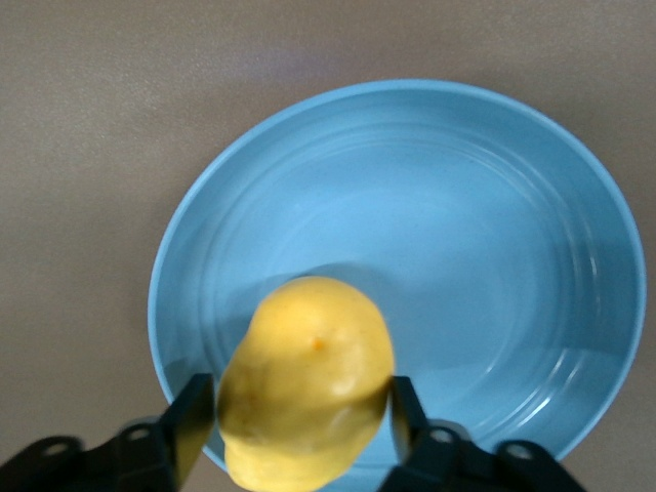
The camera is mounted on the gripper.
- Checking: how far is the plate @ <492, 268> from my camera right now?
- Roughly 17.0 cm.
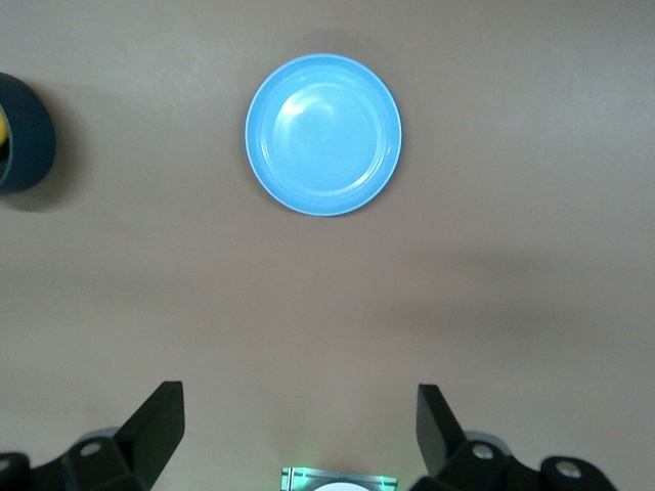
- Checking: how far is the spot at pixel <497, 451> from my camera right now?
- Roughly 10.4 cm.
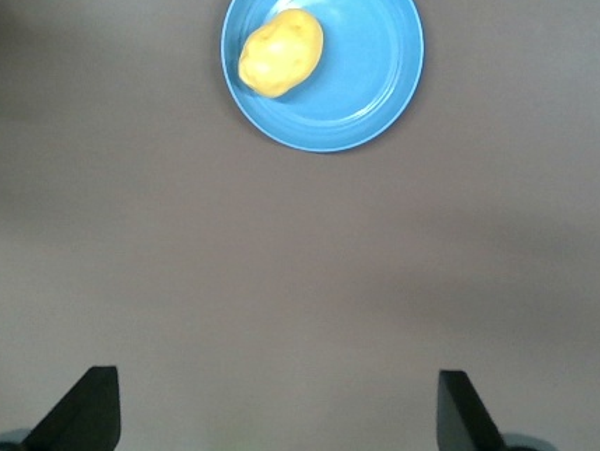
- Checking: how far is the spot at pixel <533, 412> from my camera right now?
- Roughly 65.0 cm.
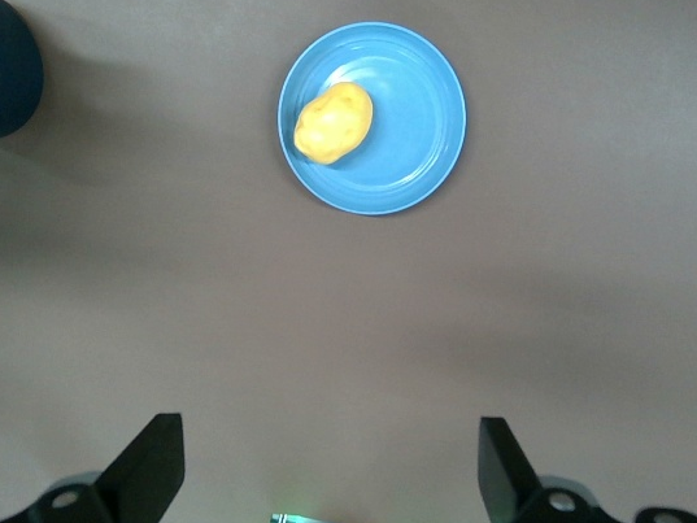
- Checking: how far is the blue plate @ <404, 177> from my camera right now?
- Roughly 55.1 cm.
